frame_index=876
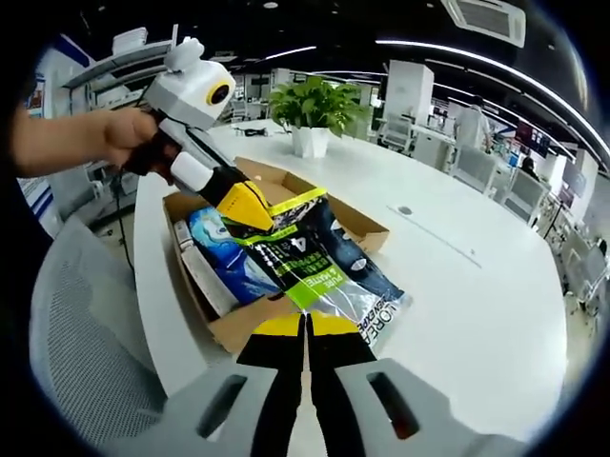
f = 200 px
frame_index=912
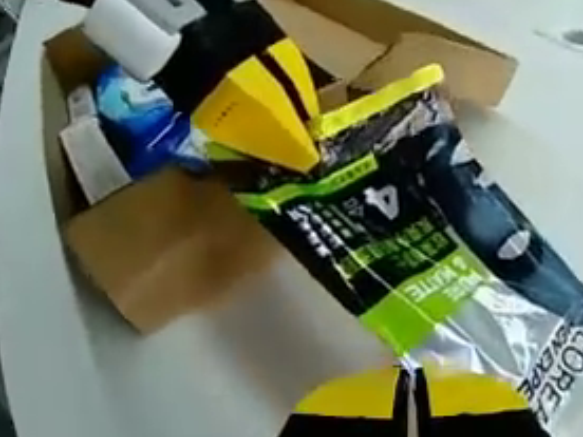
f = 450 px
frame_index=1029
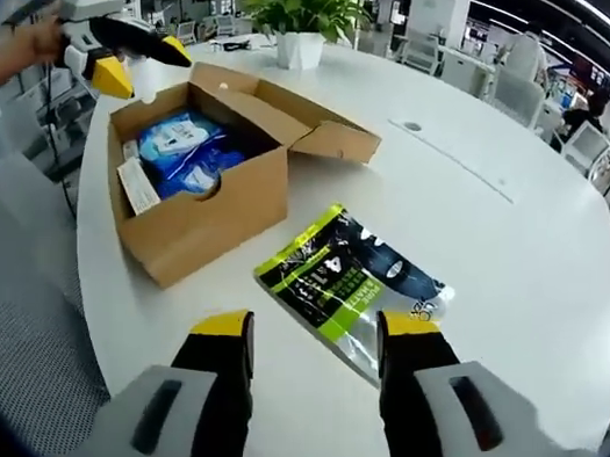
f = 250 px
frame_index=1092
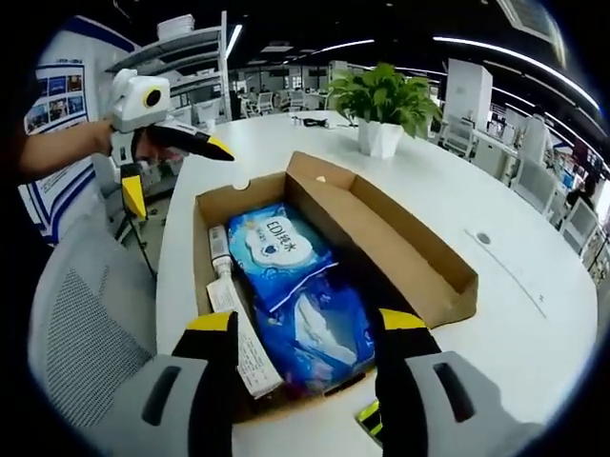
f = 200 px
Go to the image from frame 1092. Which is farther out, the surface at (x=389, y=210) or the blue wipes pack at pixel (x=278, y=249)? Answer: The surface at (x=389, y=210)
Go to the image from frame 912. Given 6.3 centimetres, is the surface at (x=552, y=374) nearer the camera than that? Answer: No
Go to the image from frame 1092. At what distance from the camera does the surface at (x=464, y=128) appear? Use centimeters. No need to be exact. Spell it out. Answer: Two hundred centimetres
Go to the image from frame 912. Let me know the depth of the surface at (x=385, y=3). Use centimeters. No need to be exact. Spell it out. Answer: Thirty-seven centimetres
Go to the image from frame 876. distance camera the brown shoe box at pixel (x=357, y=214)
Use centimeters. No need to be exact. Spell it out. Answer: Thirty-seven centimetres
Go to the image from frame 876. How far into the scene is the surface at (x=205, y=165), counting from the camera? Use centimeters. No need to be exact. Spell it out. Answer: Thirteen centimetres
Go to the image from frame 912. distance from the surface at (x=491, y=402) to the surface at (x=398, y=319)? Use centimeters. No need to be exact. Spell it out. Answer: Six centimetres
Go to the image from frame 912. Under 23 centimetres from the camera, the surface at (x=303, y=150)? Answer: Yes
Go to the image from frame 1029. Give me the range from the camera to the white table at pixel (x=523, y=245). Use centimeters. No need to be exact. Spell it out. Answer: Twenty-five centimetres
